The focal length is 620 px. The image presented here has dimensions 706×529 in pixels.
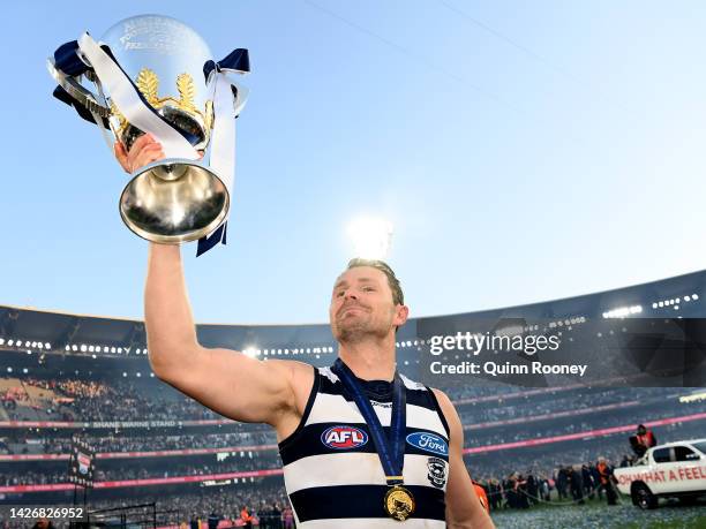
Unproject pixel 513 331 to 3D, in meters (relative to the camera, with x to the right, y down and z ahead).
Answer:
(10.64, 4.42, 40.69)

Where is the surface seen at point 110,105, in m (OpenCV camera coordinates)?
(-0.79, -0.52, 2.00)

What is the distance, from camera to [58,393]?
125ft

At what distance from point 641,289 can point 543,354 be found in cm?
829

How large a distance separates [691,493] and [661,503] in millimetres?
2351

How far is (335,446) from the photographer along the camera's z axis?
6.99 ft

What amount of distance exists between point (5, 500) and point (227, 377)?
120ft

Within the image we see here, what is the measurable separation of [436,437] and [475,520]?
1.73 ft

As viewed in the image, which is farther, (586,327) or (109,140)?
(586,327)

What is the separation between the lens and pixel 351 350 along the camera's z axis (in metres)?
2.59

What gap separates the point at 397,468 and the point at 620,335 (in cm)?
3886

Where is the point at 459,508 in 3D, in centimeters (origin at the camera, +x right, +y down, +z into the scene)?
(46, 105, 264)

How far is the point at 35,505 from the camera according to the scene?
1273 inches

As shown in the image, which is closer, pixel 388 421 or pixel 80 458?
pixel 388 421

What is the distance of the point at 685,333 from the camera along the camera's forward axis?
29.5 meters

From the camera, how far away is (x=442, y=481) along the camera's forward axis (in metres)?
2.32

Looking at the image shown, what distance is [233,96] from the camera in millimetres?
2340

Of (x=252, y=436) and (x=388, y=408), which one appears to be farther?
(x=252, y=436)

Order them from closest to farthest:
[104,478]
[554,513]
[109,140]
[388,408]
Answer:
[109,140], [388,408], [554,513], [104,478]

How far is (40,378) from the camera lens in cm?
3856

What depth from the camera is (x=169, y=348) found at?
174 cm

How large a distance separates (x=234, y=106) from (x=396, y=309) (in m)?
1.13

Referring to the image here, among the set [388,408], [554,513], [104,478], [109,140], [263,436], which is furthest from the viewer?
[263,436]
